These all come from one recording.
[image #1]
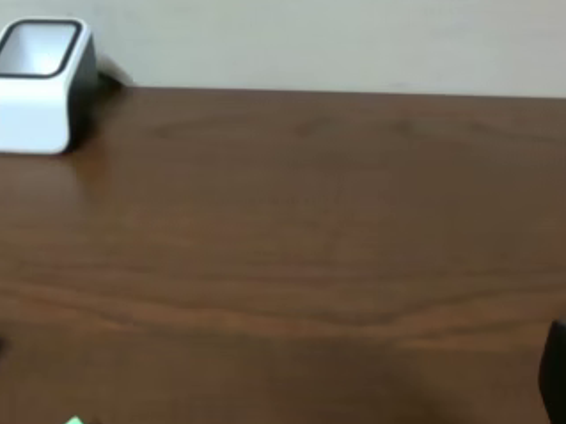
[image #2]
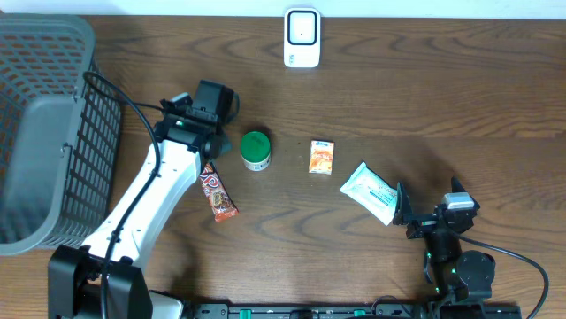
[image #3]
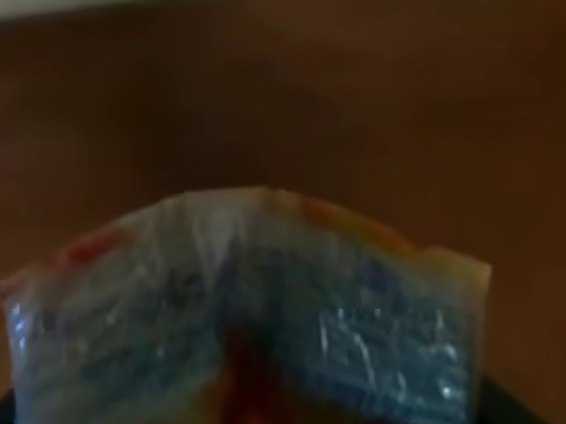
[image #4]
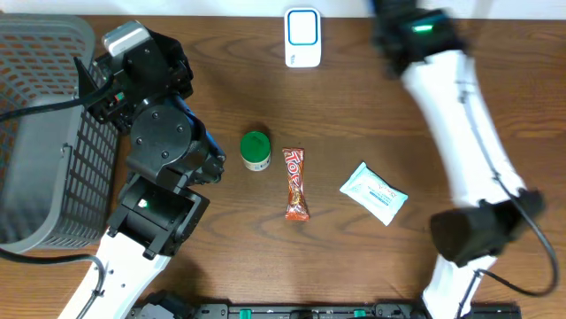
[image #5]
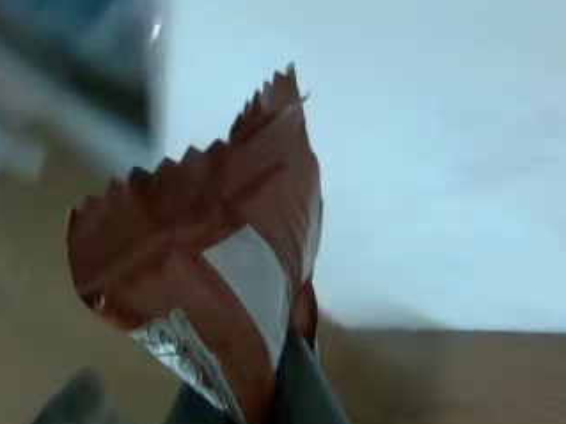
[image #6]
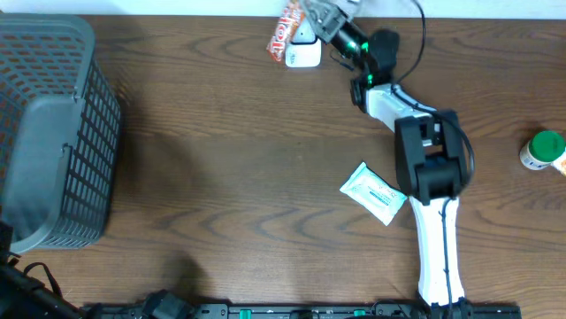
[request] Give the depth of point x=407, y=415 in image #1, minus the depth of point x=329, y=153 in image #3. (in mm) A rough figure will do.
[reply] -165
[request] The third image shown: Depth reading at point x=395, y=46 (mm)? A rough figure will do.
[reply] 503
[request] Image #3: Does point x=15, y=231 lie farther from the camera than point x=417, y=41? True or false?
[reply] false
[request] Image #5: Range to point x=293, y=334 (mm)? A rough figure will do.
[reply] 84
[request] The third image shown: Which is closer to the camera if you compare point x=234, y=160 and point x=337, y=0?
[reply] point x=234, y=160
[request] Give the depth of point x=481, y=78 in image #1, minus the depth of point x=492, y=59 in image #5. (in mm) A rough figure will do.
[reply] 372
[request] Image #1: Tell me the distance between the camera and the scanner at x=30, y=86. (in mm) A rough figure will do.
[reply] 454
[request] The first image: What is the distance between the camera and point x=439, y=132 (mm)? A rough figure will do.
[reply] 536
